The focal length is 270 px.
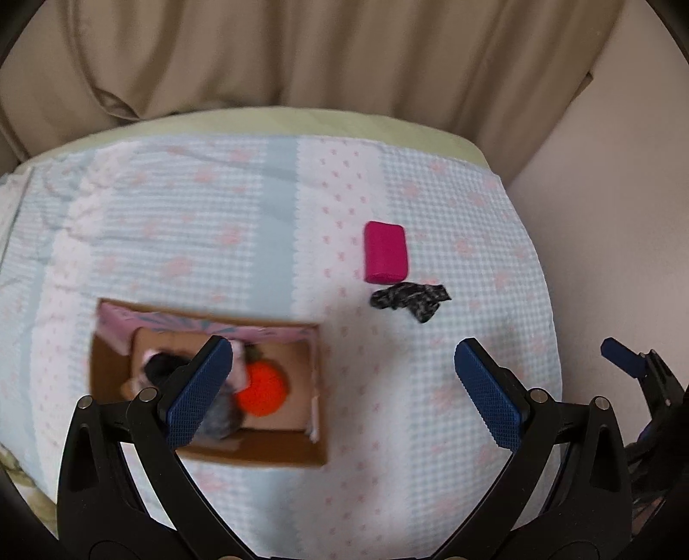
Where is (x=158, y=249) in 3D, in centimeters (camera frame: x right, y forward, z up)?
(-34.1, 39.9, 3.1)

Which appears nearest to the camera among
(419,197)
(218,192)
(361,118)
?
(218,192)

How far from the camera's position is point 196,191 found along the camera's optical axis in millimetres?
468

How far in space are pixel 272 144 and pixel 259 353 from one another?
0.468 meters

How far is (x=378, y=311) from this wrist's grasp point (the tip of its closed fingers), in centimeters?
29.5

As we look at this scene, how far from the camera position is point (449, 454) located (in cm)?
31.7

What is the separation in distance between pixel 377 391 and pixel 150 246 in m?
0.469

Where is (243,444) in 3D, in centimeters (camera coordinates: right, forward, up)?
(-12.4, 25.4, -21.8)

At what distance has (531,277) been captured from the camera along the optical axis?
50.2 centimetres

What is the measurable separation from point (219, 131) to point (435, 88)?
0.571 metres

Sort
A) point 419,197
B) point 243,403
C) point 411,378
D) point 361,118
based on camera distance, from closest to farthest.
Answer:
point 243,403 < point 411,378 < point 419,197 < point 361,118

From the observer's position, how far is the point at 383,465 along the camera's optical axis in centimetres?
30.5

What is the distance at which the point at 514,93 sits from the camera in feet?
1.696

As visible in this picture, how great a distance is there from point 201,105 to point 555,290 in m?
1.081

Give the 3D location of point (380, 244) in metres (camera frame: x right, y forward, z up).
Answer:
(0.061, 0.442, 0.037)

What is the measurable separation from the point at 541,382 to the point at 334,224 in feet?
1.717

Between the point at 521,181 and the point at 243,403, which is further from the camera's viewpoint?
the point at 521,181

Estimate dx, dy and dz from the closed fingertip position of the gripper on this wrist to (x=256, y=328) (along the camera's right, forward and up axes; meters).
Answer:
(-0.108, 0.175, -0.041)

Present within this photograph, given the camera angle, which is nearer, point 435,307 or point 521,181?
point 435,307

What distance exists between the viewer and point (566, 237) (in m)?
0.555

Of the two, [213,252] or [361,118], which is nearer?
[213,252]

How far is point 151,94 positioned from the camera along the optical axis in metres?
0.414

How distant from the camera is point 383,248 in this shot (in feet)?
1.438

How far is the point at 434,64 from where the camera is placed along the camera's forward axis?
48.8cm

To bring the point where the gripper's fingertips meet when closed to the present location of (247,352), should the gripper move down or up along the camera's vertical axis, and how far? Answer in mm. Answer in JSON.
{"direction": "down", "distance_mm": 89}

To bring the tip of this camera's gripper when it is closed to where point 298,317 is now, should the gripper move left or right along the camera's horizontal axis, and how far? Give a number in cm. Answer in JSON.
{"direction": "left", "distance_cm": 6.9}

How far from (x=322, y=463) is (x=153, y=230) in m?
0.483
